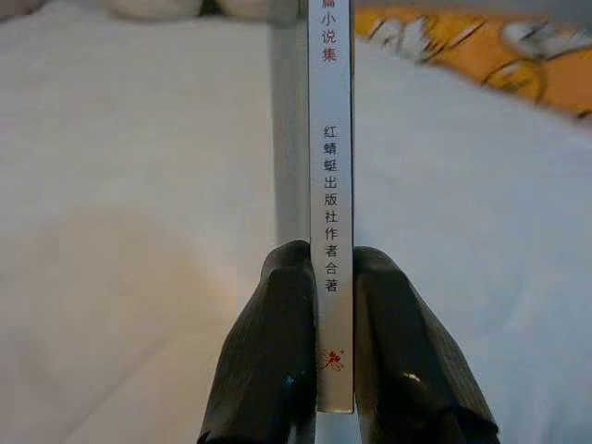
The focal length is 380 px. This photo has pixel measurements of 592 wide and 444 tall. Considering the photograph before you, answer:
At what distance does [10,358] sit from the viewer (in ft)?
0.72

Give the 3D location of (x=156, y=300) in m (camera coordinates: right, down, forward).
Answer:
(-0.099, 0.056, 0.257)

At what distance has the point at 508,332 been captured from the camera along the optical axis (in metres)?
0.26

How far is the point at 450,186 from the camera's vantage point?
391 mm

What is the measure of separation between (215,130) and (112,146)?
0.12 meters

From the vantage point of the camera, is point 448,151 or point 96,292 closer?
point 96,292

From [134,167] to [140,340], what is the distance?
21.7 cm

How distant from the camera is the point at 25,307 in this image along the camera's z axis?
24.4 cm

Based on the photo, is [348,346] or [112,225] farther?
[112,225]

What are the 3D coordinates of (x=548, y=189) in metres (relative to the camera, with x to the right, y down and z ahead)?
(0.266, -0.033, 0.394)

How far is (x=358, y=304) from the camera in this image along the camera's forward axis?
0.244 ft

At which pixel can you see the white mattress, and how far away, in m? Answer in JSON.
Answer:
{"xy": [140, 232], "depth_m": 0.310}

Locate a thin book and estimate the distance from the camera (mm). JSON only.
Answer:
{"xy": [332, 185], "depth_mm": 78}

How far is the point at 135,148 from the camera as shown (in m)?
0.42

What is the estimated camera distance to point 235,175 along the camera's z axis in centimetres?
38.9

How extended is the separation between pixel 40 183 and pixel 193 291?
21.3cm

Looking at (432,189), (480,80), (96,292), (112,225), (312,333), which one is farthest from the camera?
(480,80)

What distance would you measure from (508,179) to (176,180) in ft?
1.17

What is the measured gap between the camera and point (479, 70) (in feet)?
2.26
